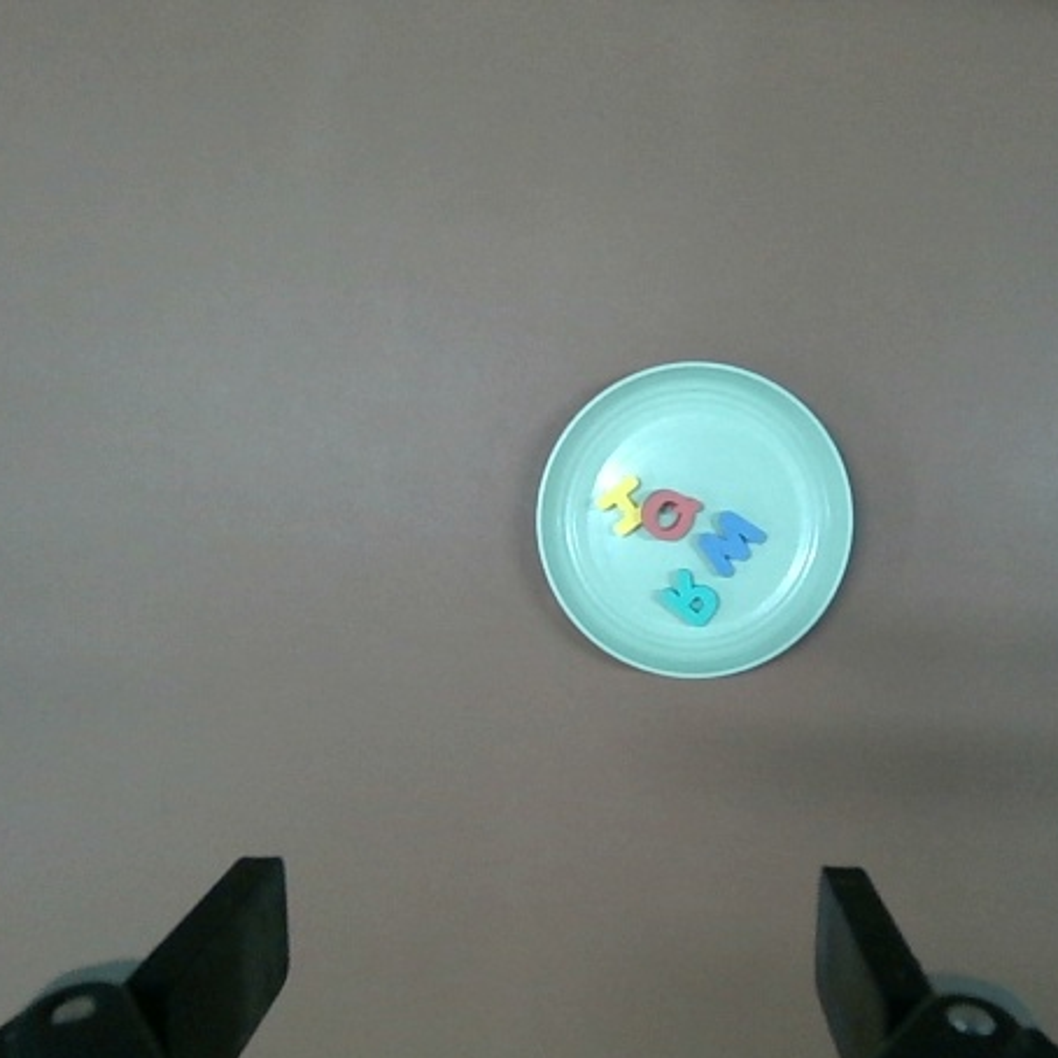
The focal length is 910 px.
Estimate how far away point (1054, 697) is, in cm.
59.5
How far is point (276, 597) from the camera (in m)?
0.609
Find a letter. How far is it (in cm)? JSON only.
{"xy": [725, 548], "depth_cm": 58.6}
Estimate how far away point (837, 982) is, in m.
0.136
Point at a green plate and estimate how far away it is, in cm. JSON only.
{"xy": [709, 432], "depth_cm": 58.7}
